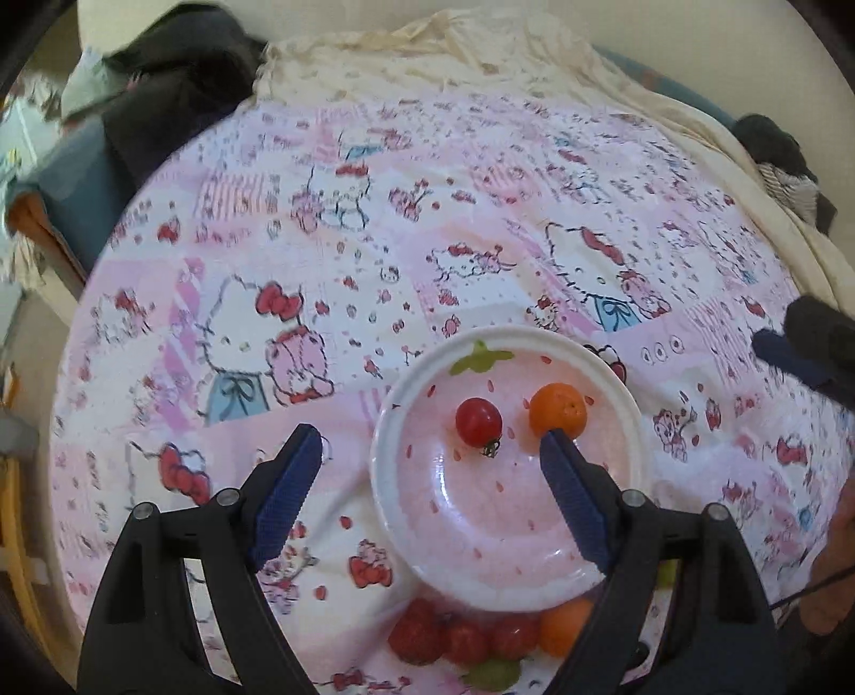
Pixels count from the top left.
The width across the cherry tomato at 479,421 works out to 3.0 centimeters.
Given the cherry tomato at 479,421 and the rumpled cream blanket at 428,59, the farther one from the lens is the rumpled cream blanket.
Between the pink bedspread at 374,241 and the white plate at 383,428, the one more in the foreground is the white plate.
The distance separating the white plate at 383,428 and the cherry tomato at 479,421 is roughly 6.0 centimeters.
